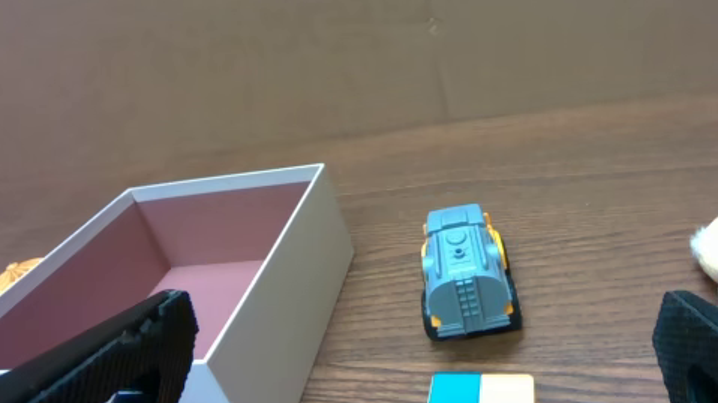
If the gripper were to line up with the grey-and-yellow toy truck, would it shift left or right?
right
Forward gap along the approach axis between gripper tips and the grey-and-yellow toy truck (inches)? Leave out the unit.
5.9
